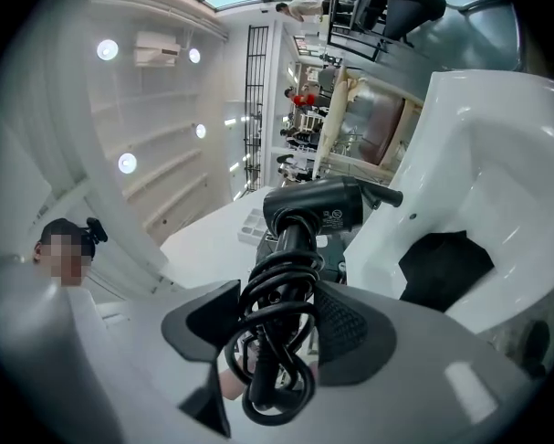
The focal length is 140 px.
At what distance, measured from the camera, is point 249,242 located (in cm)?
322.4

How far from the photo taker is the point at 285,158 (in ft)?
13.786

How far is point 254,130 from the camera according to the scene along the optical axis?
5134 millimetres

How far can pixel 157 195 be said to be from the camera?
388.1 cm

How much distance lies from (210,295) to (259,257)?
152.2 cm

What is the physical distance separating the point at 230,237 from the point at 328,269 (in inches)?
92.84

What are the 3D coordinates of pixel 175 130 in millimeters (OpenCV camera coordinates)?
(-3638, -3242, 3702)

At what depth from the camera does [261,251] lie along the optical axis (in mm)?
1596

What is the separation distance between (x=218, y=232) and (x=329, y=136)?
10.338 feet

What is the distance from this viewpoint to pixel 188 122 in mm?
4054

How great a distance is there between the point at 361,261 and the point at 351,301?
484 mm

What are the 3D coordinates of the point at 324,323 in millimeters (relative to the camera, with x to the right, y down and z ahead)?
(37, 80, 92)

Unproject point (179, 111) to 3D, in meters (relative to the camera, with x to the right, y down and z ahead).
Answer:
(-3.528, -3.909, 3.500)

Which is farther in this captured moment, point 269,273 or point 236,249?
point 236,249

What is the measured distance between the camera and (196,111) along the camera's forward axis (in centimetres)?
406.6

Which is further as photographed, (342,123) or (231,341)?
(342,123)

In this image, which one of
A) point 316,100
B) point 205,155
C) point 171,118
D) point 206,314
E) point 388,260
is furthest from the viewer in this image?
point 205,155

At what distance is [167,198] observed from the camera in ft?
14.089

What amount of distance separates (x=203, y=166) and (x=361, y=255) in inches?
267.97

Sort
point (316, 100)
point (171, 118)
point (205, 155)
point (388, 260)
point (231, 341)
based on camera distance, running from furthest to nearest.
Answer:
point (205, 155) → point (171, 118) → point (316, 100) → point (388, 260) → point (231, 341)

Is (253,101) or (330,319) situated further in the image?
(253,101)

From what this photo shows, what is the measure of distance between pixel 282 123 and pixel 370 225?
569.5 cm

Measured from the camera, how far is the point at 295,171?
4447 mm
